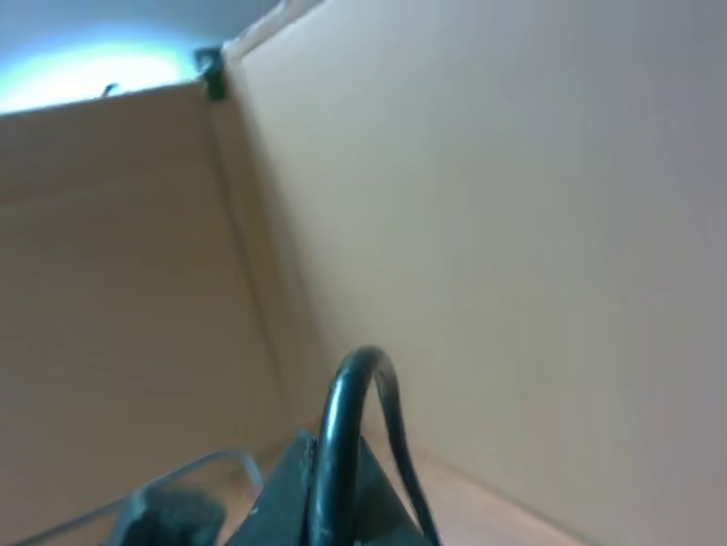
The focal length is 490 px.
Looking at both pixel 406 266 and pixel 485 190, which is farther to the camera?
pixel 406 266

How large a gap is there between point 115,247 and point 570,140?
0.751 metres

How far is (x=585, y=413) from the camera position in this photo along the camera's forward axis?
58.4 centimetres

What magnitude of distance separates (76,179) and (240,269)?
0.335 metres

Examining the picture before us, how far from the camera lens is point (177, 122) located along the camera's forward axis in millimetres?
919

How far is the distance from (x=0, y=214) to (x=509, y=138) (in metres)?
0.791

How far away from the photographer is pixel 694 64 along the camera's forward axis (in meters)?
0.395

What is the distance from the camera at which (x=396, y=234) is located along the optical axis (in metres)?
0.750

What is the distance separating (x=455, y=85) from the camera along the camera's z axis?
1.894ft

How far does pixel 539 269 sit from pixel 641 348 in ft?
0.418

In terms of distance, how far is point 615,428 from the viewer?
1.833 feet

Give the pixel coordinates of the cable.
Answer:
[344,410]

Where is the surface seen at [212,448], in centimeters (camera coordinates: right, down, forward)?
(-29.7, 34.3, 94.4)

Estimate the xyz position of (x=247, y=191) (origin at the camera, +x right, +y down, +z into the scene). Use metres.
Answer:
(-0.237, -0.165, 0.985)

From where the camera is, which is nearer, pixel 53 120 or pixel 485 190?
pixel 485 190

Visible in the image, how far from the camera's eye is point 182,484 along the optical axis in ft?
2.984

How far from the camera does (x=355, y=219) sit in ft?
2.691

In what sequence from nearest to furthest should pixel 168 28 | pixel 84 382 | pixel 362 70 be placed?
pixel 362 70 → pixel 84 382 → pixel 168 28
